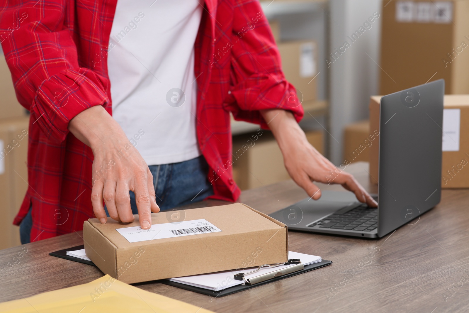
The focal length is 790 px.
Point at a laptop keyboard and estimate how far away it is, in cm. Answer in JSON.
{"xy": [351, 219], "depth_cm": 115.6}
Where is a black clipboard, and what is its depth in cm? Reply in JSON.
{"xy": [199, 289], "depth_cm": 90.8}
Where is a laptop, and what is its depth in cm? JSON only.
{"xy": [395, 172], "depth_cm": 110.4}
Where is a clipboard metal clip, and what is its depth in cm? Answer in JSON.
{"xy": [271, 273], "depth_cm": 93.5}
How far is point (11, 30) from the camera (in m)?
1.078
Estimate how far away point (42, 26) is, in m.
1.079
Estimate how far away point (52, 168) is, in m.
1.184
